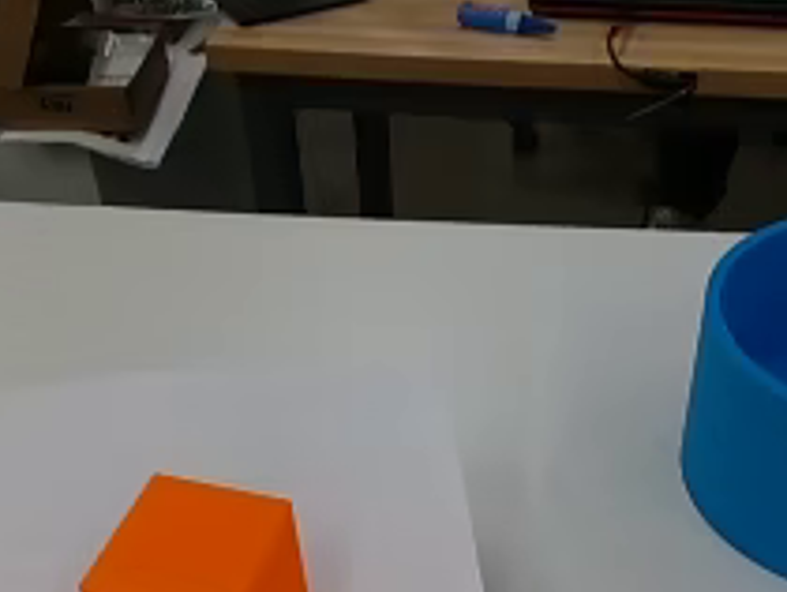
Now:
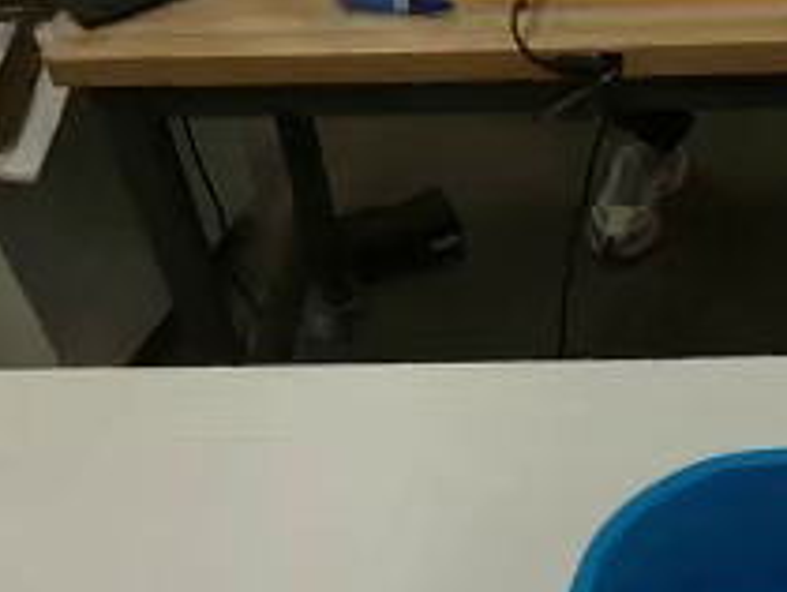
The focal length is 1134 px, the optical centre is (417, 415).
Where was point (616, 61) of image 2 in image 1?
[691, 81]
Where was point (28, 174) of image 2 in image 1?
[152, 161]
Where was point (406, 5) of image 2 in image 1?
[516, 27]
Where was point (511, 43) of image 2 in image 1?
[606, 58]
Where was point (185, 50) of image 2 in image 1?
[327, 46]
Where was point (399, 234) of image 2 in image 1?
hidden
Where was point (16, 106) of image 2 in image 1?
[148, 103]
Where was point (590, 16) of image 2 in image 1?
[671, 46]
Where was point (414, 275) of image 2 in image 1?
hidden
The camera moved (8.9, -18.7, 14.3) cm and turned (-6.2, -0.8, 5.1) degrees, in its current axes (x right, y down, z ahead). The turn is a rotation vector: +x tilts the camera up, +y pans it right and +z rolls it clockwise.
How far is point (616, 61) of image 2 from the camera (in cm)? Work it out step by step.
In image 1: (691, 81)
Lens distortion: small
With the camera's turn undone = (691, 81) rotated by (6.2, 0.8, -5.1) degrees = (681, -84)
Parallax in y = -84 - 61 = -145 px
Pixels from centre = -84 - 415 = -499 px
Depth = (focal length * move down - pixels from centre * move ahead) / parallax = (1134 * (-18.7) - (-499) * 14.3) / (-145) = (-21205.8 - (-7135.7)) / (-145) = -14070.1 / (-145) = 97.0 cm
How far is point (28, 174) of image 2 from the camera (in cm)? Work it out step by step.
In image 1: (152, 161)
Lens distortion: small
With the camera's turn undone = (152, 161) rotated by (6.2, 0.8, -5.1) degrees = (133, 55)
Parallax in y = 55 - 174 = -119 px
Pixels from centre = 55 - 415 = -360 px
Depth = (focal length * move down - pixels from centre * move ahead) / parallax = (1134 * (-18.7) - (-360) * 14.3) / (-119) = (-21205.8 - (-5148)) / (-119) = -16057.8 / (-119) = 134.9 cm
